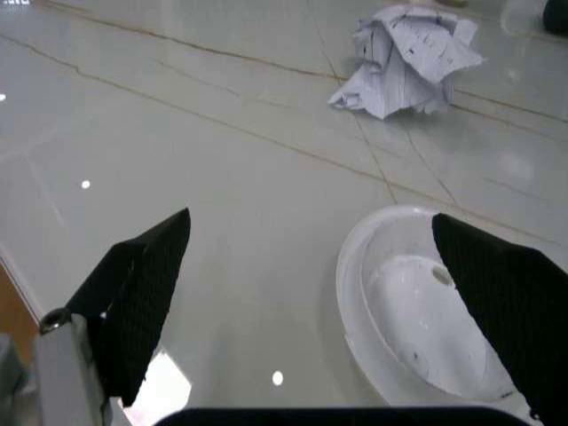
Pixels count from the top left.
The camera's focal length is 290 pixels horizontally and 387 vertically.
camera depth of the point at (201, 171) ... 0.204 m.
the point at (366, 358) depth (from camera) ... 0.114 m.
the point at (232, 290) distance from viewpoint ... 0.152 m.
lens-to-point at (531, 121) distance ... 0.260 m.
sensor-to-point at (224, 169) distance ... 0.206 m.
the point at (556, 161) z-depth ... 0.225 m.
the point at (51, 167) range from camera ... 0.203 m.
